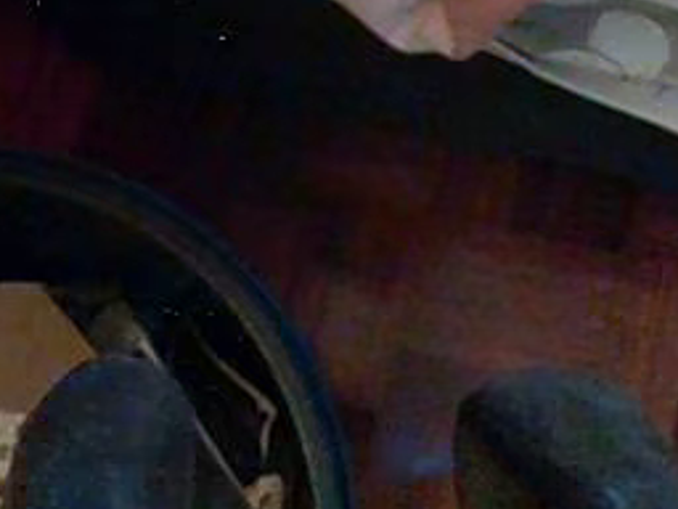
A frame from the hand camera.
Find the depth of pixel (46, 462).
76 mm.
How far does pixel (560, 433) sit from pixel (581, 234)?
Close to 650 mm.
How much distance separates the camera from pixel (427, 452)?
I'd estimate 706 mm.
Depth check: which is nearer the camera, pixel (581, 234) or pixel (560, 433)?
That would be pixel (560, 433).
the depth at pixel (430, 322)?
I'd estimate 716 mm.
